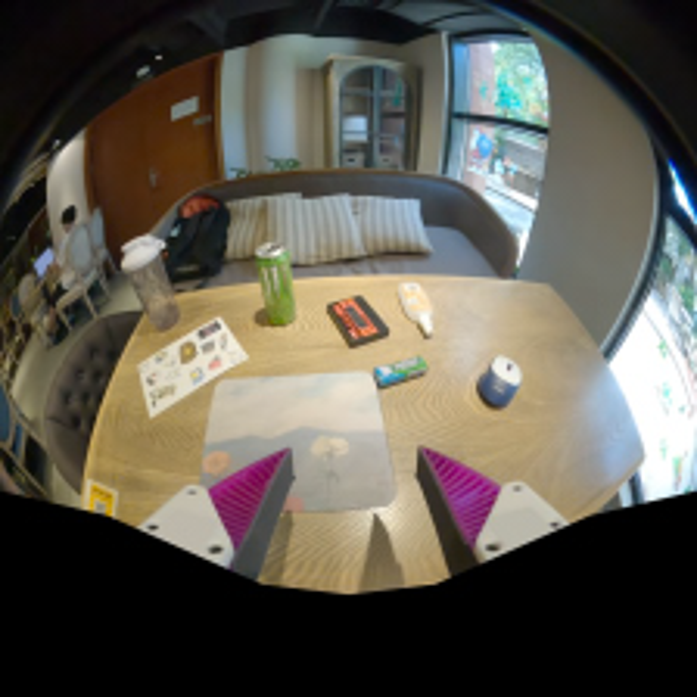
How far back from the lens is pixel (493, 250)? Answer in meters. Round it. ~1.14 meters
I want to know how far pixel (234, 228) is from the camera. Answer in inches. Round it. ~49 inches
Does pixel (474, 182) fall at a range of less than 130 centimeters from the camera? Nope
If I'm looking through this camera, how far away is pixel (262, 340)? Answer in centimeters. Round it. ~50 centimeters
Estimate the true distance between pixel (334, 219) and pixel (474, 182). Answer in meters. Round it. ~1.42 meters
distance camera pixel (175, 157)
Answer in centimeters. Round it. ~189 centimeters
